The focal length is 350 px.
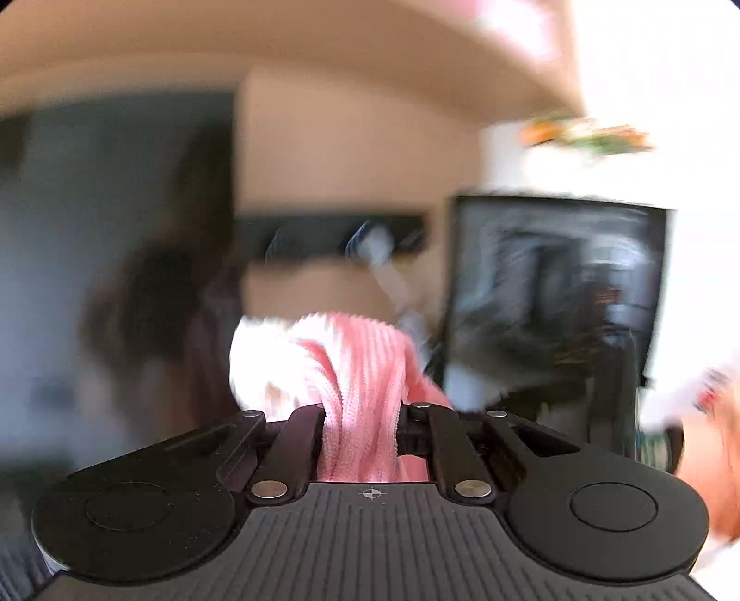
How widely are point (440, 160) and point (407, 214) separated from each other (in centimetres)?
13.1

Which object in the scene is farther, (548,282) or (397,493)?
(548,282)

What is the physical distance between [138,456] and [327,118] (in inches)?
19.03

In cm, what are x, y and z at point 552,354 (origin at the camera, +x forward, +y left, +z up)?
(43.9, -25.4, -7.5)

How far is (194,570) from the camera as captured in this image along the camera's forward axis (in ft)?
0.112

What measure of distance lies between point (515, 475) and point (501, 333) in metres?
0.477

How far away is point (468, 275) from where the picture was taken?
535mm

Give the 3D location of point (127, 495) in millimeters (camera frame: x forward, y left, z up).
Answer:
(46, 48, -38)

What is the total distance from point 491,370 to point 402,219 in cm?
28.3

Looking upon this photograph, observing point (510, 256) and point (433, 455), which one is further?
point (510, 256)

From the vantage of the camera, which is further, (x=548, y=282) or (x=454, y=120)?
(x=454, y=120)

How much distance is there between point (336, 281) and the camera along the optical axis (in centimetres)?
51.2

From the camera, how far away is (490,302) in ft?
1.688

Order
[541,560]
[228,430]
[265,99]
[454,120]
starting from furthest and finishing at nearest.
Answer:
[454,120], [265,99], [228,430], [541,560]

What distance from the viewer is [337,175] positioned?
1.544 ft

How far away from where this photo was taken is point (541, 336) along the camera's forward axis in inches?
17.83

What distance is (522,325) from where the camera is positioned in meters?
0.478

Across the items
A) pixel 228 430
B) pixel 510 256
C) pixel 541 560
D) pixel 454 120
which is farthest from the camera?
pixel 454 120

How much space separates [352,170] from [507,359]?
370 millimetres

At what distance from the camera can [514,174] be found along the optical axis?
60.8 cm

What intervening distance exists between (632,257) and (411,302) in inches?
14.82

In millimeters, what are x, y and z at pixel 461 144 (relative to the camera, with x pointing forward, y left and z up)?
(598, -168, 298)

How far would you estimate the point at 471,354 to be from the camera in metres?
0.557
